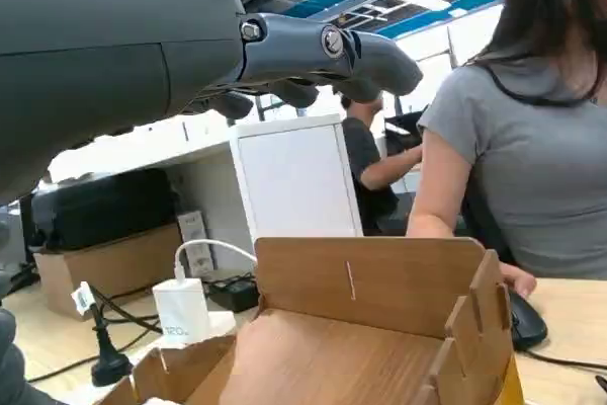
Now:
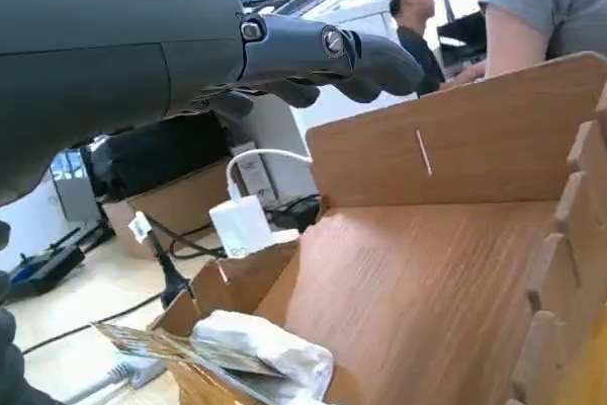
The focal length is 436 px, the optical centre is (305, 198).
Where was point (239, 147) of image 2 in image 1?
[185, 215]
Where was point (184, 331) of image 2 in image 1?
out of view
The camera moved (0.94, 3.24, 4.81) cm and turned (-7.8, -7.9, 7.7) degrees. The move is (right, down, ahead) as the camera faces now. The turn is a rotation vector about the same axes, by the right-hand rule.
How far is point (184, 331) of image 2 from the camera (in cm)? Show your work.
Same point in image 1: out of view, so can't triangulate
Depth ≈ 24.7 cm
